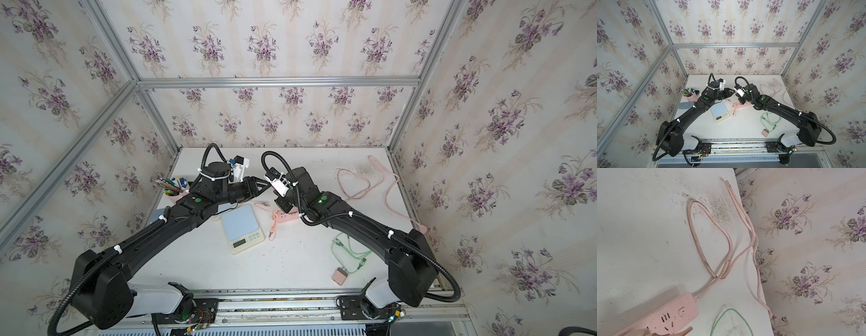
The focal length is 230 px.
(1) I need to know which is nearer the camera, the pink power strip near (679, 310) or point (846, 194). Answer in a sentence.
Solution: That would be the pink power strip near (679, 310).
(2) Length of the straight line joining the pink power strip near (679, 310) and point (613, 265)? Answer in a sentence.
Solution: I get 118 mm.
(3) From where the camera stands, is point (671, 219) or point (798, 244) closer? Answer in a sentence.
Solution: Point (671, 219) is the nearer one.
(4) I'd like the distance from the camera to point (664, 203). Answer in a sentence.
Solution: It's roughly 452 mm from the lens.
(5) So how far away from us is point (698, 171) in this picture? Tell me briefly.
Solution: Close to 592 mm.
(6) Next, the distance between point (796, 306) and point (664, 203). Tell me briefly.
Solution: Looks like 510 mm.
